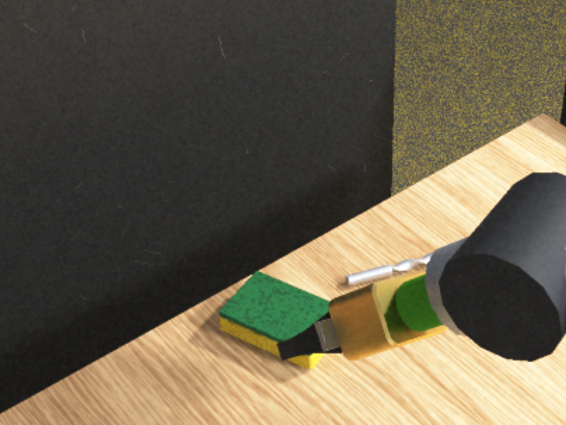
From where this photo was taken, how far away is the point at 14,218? I'd say 1.41 m.
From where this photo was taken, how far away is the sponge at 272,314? I'd say 1.20 m.
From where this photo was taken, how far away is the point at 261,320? I'd say 1.20 m.
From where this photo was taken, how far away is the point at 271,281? I'd say 1.24 m.
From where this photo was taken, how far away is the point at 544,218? I'd say 0.86 m.
